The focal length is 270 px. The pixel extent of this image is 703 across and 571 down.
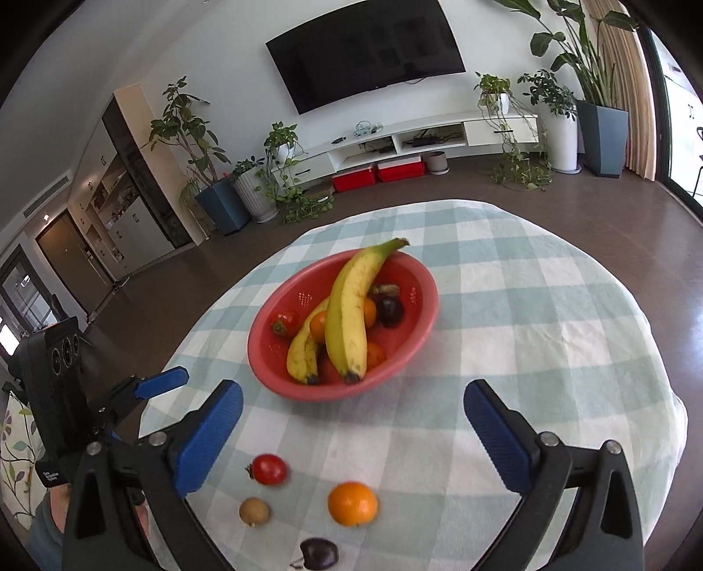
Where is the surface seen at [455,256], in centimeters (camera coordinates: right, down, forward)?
(13.8, -6.5, 33.8)

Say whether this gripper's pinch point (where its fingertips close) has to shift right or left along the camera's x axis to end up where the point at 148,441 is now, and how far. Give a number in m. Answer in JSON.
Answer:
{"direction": "left", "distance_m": 0.063}

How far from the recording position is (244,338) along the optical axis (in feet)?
1.20

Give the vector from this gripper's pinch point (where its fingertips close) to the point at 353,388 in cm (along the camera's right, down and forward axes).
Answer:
(-0.1, 2.3, 5.8)

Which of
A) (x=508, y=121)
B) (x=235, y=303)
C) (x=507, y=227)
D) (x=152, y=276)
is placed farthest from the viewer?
(x=152, y=276)

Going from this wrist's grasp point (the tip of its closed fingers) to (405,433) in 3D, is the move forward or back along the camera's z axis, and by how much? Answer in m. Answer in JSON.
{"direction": "forward", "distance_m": 0.072}

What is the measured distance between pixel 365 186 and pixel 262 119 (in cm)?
111.6

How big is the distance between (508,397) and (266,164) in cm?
236.3

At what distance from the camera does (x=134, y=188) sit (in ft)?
7.58

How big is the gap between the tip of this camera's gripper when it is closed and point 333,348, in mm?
74

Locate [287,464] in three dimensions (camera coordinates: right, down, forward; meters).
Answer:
(-0.060, 0.147, 0.213)

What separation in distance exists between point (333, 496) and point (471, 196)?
1624 millimetres

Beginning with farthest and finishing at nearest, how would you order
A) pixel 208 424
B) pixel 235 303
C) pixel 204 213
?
pixel 204 213 → pixel 235 303 → pixel 208 424

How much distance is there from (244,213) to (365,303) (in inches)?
99.03

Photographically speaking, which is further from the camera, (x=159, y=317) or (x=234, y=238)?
(x=234, y=238)

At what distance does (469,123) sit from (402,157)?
0.60 meters

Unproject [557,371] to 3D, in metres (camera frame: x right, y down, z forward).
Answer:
(0.181, 0.059, 0.182)

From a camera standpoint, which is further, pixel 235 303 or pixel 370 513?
pixel 235 303

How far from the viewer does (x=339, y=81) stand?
1509 millimetres

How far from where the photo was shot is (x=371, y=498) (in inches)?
6.04

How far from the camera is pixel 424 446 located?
188mm

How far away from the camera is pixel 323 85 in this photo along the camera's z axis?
1546mm

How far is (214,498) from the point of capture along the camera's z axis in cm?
19.8

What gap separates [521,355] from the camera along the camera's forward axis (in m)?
0.21

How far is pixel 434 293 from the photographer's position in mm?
228

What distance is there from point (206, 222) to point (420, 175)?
2341 millimetres
